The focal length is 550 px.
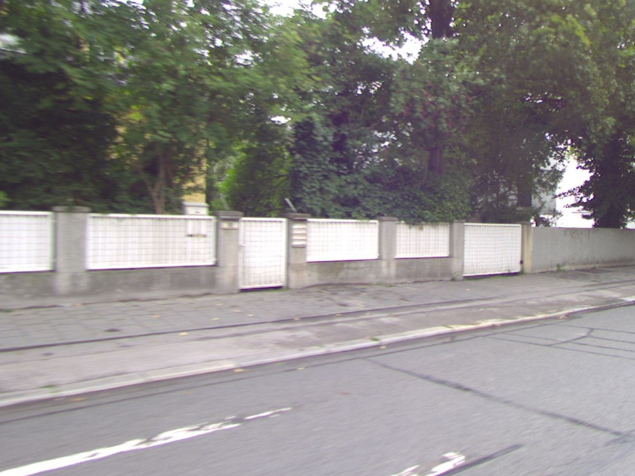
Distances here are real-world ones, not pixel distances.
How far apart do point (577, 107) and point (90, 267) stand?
51.6ft

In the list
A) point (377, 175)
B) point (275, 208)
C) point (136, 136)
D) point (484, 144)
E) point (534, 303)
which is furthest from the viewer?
point (484, 144)

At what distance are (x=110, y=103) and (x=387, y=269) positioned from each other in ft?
23.4

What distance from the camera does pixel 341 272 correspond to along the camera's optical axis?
12350 millimetres

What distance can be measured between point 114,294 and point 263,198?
693 cm

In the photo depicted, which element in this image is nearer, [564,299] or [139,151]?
[139,151]

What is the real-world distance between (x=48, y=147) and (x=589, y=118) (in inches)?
741

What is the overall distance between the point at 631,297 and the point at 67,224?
12.3m

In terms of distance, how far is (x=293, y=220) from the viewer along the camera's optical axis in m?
11.6

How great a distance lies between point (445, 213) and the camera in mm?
14339

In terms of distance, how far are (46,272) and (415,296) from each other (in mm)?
6683

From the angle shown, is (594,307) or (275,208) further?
(275,208)

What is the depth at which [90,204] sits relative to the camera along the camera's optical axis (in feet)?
30.8

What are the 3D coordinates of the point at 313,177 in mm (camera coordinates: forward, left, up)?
(12428, 77, 1311)

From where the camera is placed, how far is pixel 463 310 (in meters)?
10.1

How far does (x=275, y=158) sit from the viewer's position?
13.0 metres

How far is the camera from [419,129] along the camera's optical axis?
12.2m

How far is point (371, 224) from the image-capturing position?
42.8 feet

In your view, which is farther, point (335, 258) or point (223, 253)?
point (335, 258)

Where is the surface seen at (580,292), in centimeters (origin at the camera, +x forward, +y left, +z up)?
(1290, -638, -128)

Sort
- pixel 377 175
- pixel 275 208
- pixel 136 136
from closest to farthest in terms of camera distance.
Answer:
pixel 136 136 < pixel 377 175 < pixel 275 208

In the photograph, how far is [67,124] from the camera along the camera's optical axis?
9631 mm

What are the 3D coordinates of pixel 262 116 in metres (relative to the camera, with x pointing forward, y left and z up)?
(10.50, 1.03, 2.23)
